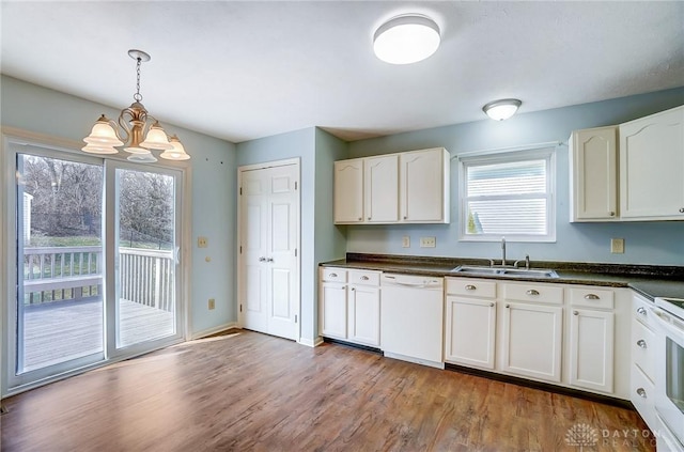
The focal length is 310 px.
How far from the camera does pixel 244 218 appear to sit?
4.03 meters

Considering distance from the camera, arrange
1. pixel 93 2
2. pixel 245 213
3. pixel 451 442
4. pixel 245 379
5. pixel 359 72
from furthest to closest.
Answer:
1. pixel 245 213
2. pixel 245 379
3. pixel 359 72
4. pixel 451 442
5. pixel 93 2

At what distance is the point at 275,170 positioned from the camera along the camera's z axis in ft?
12.3

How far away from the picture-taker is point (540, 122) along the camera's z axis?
2982 millimetres

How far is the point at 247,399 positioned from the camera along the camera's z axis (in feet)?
7.69

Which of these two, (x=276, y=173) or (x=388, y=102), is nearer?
(x=388, y=102)

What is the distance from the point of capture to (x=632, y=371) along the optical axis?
2.16m

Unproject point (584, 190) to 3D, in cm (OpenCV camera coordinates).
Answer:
(202, -29, 258)

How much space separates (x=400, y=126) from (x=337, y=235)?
4.87 ft

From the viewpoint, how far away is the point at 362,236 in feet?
12.9

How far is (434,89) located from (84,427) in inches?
136

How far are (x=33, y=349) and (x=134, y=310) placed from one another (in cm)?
76

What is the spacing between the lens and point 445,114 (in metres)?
3.10

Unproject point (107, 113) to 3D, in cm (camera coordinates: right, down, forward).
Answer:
(-218, -104, 288)

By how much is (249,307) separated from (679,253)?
4.26 m

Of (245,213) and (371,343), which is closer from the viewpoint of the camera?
(371,343)

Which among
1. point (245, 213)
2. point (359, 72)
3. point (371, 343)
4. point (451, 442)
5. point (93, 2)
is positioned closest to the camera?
point (93, 2)

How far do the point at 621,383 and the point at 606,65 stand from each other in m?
2.24

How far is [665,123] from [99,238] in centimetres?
465

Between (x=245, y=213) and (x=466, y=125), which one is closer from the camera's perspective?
(x=466, y=125)

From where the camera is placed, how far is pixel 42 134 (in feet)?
8.12

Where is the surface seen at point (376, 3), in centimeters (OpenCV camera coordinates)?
(17, -112, 156)

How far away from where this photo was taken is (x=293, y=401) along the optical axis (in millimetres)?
2318
